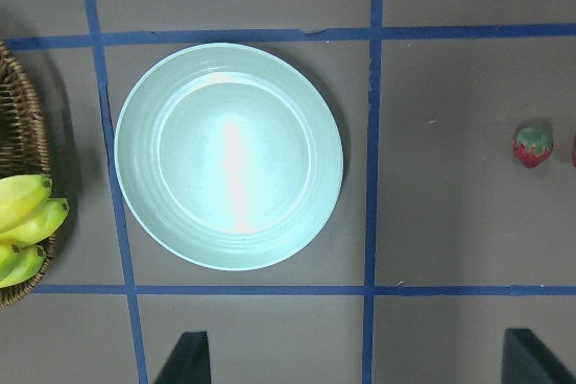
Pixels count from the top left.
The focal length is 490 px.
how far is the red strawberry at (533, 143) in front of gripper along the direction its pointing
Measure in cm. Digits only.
26
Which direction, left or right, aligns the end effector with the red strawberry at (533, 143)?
right
